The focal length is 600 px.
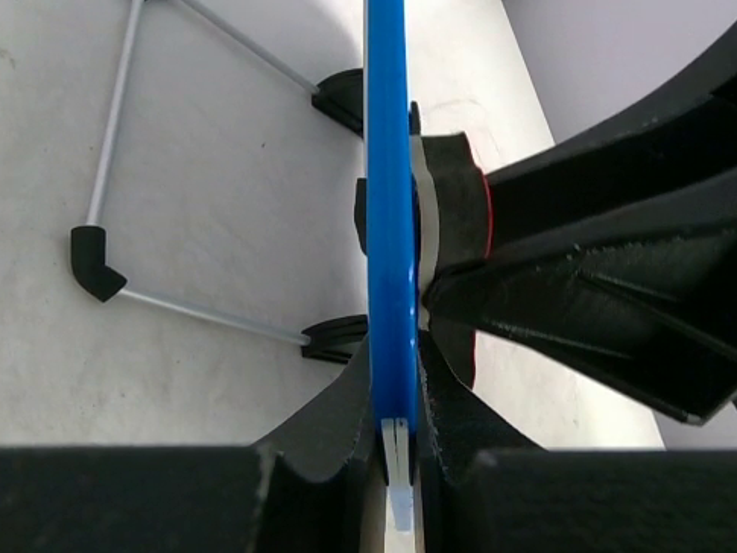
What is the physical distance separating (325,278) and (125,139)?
113 millimetres

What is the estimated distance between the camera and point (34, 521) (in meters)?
0.03

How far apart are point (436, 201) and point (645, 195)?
0.197 ft

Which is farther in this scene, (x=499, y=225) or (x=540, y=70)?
(x=540, y=70)

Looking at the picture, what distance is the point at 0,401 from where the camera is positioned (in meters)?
0.17

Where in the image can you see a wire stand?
[102,186]

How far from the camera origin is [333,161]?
1.107ft

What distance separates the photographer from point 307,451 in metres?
0.07

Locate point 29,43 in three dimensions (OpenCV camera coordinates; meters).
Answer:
(-0.122, -0.084, 0.217)

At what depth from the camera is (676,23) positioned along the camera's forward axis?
65.2cm

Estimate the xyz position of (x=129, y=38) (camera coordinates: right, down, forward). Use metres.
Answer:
(-0.100, -0.099, 0.251)

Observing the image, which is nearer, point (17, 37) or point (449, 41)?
point (17, 37)

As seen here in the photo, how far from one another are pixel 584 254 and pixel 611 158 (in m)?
0.04

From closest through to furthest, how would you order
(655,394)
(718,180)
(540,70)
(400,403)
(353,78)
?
1. (400,403)
2. (718,180)
3. (655,394)
4. (353,78)
5. (540,70)

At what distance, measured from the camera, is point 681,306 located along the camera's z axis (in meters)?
0.13

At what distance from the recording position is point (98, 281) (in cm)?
20.4

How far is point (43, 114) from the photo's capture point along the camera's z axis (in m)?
0.21

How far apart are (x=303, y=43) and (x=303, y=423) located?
0.31 metres
